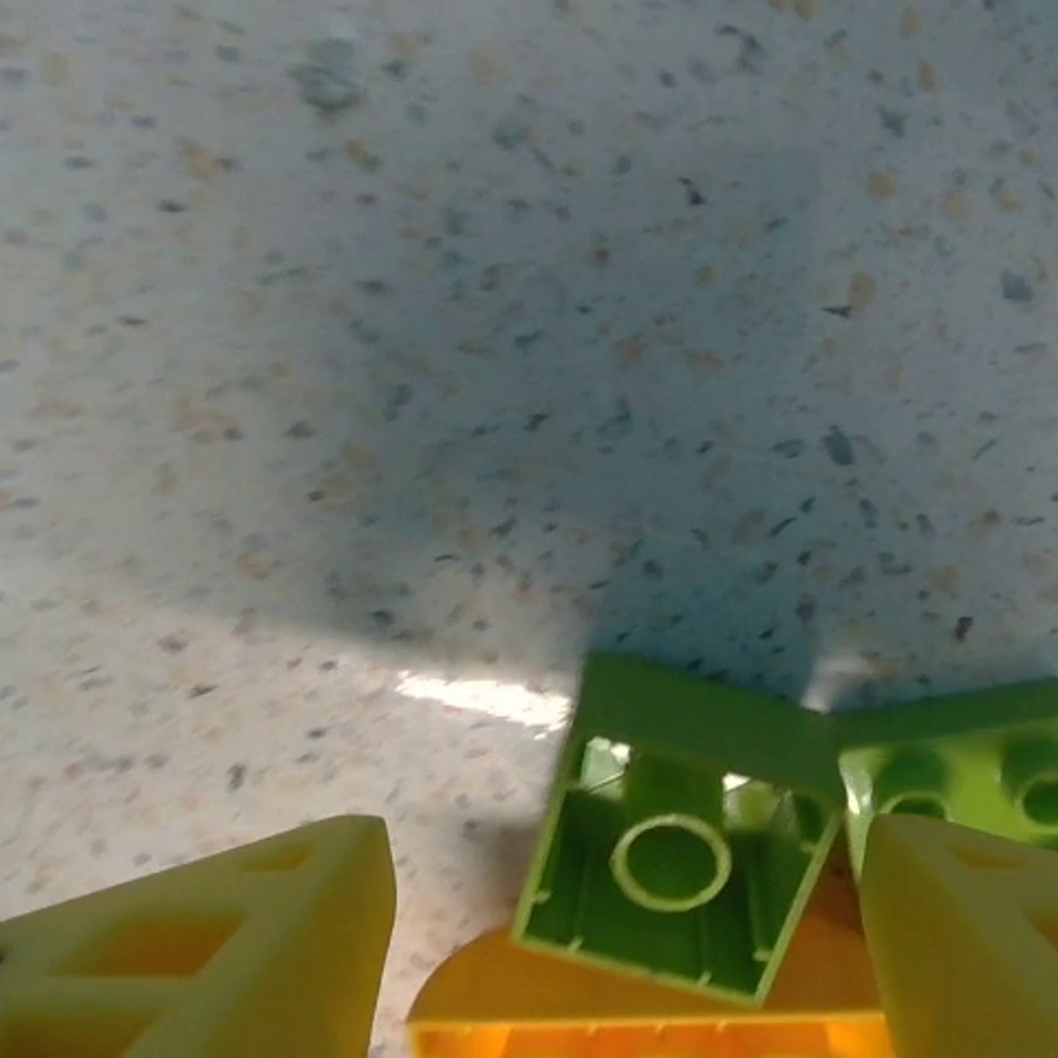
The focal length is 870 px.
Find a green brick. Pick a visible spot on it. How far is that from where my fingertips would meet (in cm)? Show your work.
Where the fingertips would meet: at (626, 858), depth ≈ 9.3 cm
Green brick: at (691, 825), depth ≈ 9.8 cm
Ahead = object depth - fingertip depth = 9.8 - 9.3 = 0.5 cm
Right of the fingertips ≈ 0.7 cm
Down from the fingertips ≈ -0.2 cm
Distance = √(ahead² + right² + down²) = √(0.5² + 0.7² + (-0.2)²) = 0.9 cm
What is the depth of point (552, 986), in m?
0.11
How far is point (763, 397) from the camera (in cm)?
10.4
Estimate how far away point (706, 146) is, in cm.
9.6
